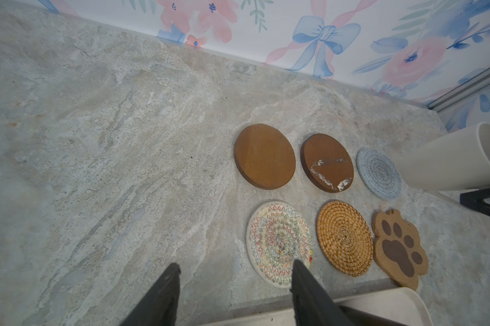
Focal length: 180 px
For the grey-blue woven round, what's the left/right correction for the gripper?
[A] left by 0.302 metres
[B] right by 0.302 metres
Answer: B
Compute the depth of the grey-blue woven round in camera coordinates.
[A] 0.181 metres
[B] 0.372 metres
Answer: B
